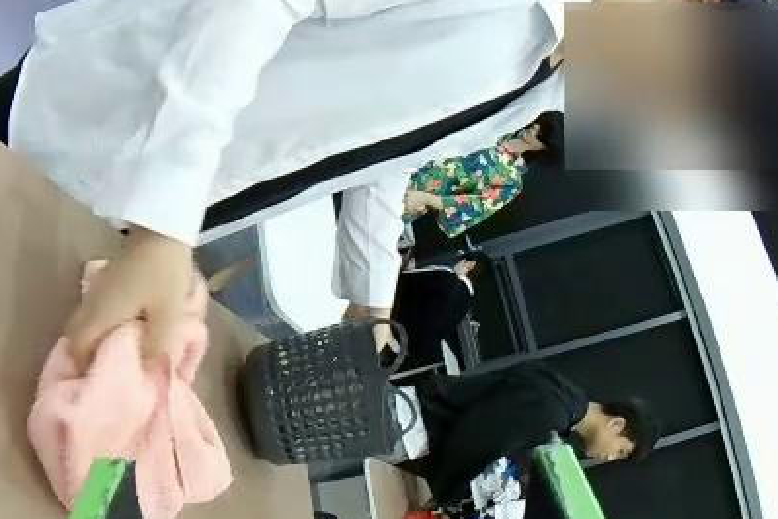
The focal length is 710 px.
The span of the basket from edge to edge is 21.8 centimeters.
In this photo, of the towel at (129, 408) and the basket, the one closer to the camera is the towel.
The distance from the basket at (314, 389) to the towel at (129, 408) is 41.0 centimeters.
